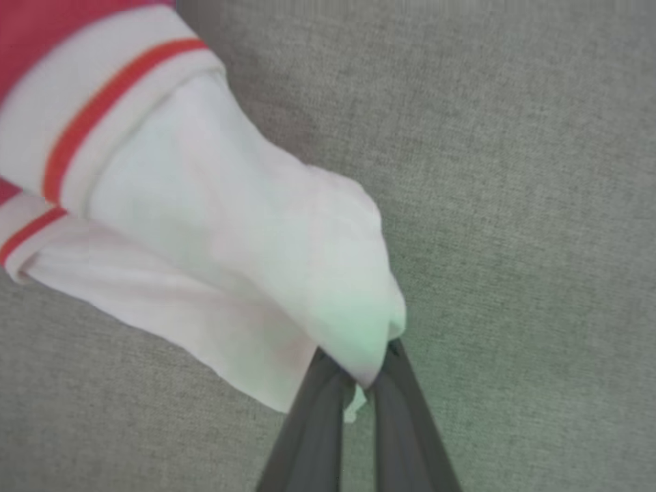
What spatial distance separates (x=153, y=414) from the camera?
0.126 meters

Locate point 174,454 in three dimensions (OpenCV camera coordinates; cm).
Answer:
(-5.7, 7.8, 12.8)

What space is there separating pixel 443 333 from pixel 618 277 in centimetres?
7.1

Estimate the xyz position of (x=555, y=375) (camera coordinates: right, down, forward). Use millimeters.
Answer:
(86, 49, 120)

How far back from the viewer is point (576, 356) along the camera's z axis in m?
0.120

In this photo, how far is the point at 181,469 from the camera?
0.129m

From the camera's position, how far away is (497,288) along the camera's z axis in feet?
0.389

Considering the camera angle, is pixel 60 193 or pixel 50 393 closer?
pixel 60 193

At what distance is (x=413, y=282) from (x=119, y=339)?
0.107 metres

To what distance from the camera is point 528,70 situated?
11.8cm

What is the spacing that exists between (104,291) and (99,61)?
0.225 feet

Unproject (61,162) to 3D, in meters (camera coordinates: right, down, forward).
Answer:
(-0.064, -0.020, 0.083)

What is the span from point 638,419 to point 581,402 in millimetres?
28

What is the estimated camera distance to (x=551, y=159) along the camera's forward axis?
11.8cm

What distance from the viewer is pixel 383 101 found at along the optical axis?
0.117 meters

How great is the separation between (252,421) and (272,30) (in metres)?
0.141

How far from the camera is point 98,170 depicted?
83mm

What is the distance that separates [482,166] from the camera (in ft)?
0.385

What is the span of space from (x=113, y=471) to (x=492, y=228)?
16.9 cm

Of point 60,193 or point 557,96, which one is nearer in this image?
point 60,193

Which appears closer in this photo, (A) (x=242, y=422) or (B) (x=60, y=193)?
(B) (x=60, y=193)
